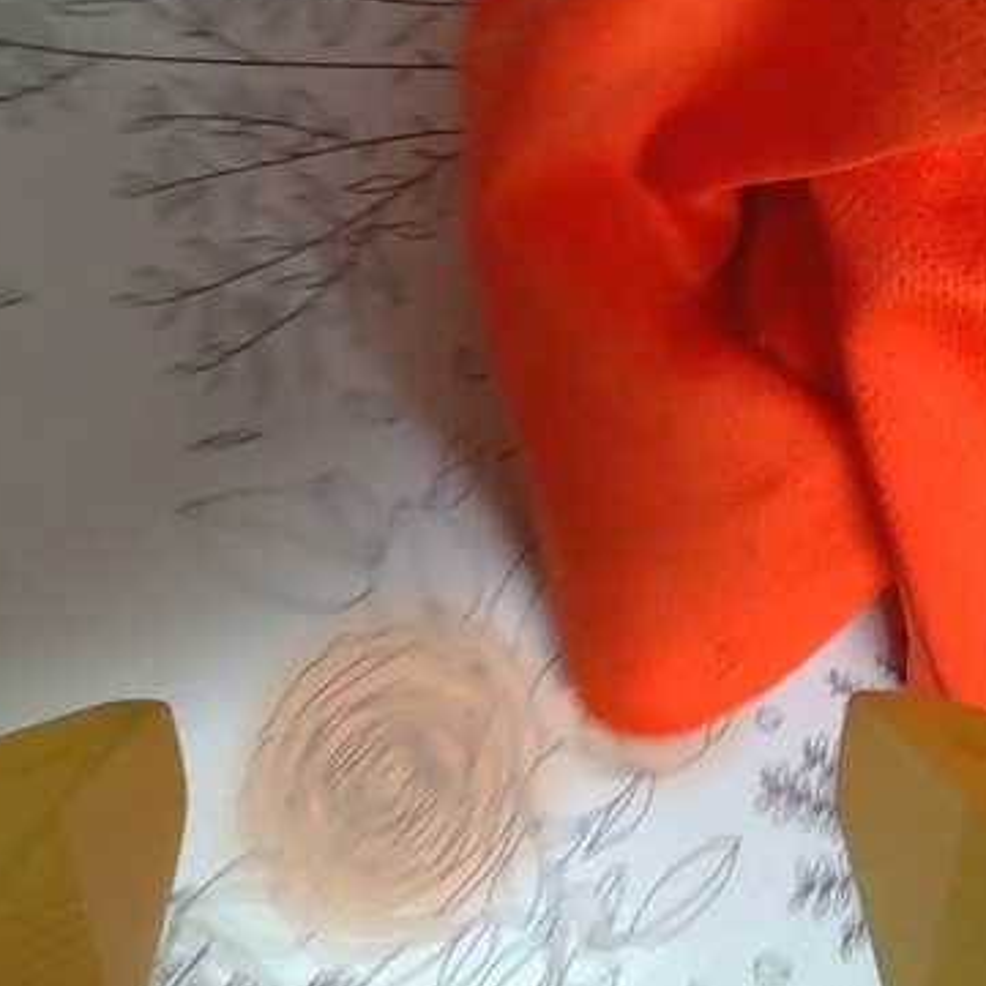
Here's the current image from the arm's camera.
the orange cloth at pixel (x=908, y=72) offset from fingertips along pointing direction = 3.7 centimetres.
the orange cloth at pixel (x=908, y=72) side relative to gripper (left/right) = Right.
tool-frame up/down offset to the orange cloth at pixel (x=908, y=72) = 5.1 centimetres up.
